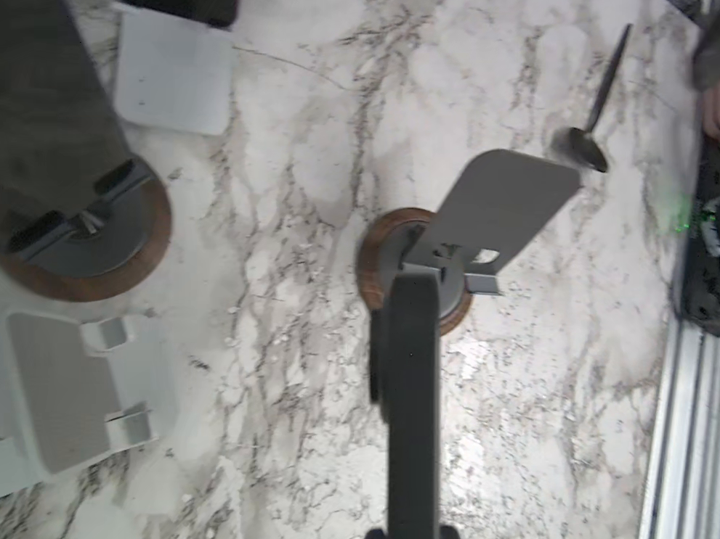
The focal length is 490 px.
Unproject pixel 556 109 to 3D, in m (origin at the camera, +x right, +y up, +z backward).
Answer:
(0.186, 0.140, -0.445)

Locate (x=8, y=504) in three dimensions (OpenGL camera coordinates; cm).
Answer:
(-17.7, -11.2, -26.3)

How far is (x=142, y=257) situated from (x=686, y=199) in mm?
500

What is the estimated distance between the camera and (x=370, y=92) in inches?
15.18

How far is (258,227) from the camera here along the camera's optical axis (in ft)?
1.098

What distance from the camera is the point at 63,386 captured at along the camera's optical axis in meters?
0.219

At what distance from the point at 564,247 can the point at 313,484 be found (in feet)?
0.899

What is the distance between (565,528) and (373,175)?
28.8cm

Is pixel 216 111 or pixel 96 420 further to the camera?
pixel 216 111

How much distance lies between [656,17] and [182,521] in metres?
0.636

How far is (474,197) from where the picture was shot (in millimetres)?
251

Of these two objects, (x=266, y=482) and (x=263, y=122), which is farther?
(x=263, y=122)

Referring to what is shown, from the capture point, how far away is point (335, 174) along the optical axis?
0.361 metres

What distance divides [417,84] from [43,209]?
27.7cm

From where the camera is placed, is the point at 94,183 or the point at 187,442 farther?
the point at 187,442

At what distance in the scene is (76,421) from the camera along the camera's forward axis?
22.2 centimetres

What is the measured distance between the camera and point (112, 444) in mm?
263

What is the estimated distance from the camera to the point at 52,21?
0.552ft

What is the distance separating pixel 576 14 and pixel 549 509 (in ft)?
1.443

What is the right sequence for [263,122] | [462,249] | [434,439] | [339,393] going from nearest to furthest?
[434,439], [462,249], [339,393], [263,122]

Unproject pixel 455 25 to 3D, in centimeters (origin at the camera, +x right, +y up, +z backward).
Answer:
(8.7, 20.2, -42.9)

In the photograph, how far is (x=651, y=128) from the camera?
48.1cm

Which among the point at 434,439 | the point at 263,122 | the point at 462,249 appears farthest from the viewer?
the point at 263,122
